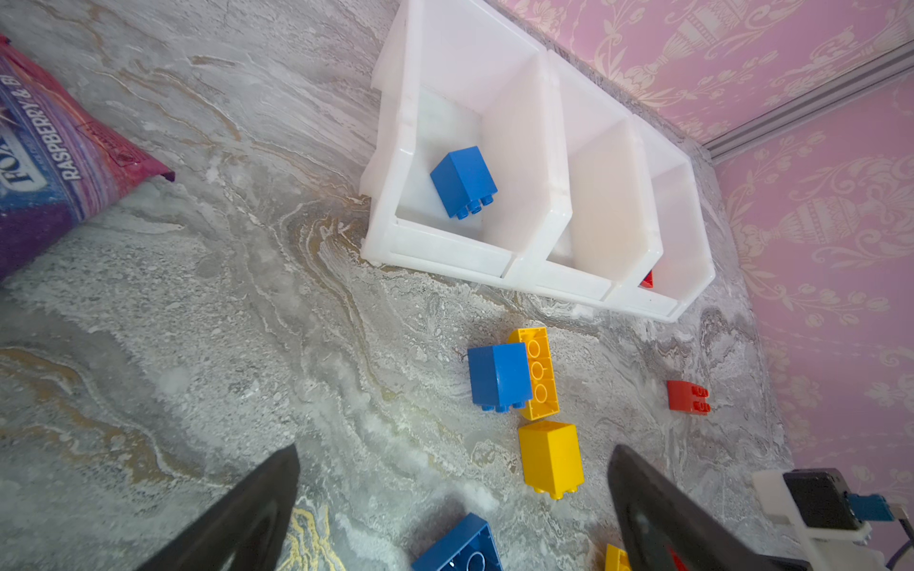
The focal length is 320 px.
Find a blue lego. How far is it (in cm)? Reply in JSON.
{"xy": [464, 185], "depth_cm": 24.1}
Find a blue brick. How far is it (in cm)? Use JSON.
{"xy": [500, 369], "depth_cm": 22.3}
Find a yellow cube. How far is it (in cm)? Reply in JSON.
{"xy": [550, 450], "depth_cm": 23.0}
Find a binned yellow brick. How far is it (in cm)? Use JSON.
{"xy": [614, 552], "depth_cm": 25.8}
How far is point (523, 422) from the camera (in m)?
0.26
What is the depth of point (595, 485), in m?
0.29
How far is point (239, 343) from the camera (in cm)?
17.3
